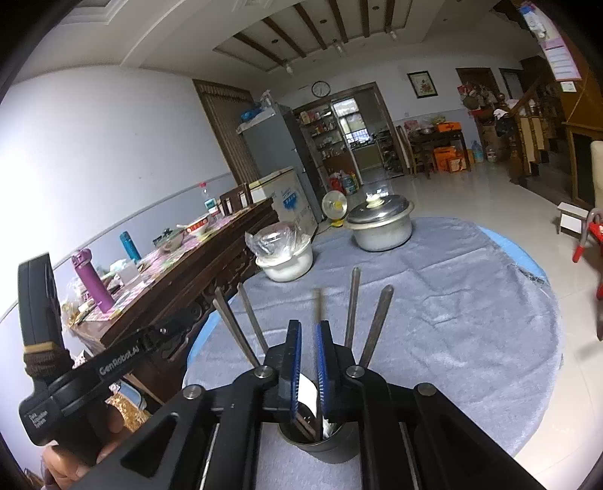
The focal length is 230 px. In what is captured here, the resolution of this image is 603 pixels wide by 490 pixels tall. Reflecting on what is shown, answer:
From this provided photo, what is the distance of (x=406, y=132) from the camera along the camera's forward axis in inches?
141.62

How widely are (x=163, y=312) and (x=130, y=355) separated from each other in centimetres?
50.4

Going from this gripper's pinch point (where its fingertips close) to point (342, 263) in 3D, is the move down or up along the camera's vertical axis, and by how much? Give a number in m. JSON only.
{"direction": "up", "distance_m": 0.043}

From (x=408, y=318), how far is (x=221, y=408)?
0.385 meters

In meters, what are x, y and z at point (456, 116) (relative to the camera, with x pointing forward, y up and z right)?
(3.099, 2.933, 2.964)

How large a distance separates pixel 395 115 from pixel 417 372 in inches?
187.27

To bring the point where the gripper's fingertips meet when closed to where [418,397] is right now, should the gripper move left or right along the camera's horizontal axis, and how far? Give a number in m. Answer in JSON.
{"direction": "right", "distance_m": 0.036}

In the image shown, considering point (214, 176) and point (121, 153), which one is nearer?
point (121, 153)

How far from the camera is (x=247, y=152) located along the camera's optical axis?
2877 mm

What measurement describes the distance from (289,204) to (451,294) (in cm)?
207.9

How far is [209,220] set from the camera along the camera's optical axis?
100.7 centimetres

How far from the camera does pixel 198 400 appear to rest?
6.0 centimetres

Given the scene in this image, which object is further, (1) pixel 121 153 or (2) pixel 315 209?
(2) pixel 315 209

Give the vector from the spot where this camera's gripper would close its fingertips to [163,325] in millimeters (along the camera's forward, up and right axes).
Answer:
(21, -10, -111)

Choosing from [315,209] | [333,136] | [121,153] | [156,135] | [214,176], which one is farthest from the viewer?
[333,136]

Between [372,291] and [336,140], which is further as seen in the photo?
[336,140]

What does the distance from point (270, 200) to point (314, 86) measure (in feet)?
13.465

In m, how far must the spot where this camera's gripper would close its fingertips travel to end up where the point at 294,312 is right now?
0.419

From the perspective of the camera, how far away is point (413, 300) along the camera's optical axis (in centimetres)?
41.3

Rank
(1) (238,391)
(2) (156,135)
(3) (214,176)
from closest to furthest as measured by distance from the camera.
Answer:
1. (1) (238,391)
2. (2) (156,135)
3. (3) (214,176)

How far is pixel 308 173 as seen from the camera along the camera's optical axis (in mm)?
3004

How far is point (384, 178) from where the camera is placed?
14.231 ft

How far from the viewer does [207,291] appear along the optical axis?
67.2cm

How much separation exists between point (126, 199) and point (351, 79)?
4377 mm

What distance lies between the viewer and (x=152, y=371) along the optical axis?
0.434m

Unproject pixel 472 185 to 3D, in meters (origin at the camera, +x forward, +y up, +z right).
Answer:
(2.390, 1.084, 2.238)

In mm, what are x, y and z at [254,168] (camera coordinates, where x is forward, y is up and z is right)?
(2970, 1356, -709)
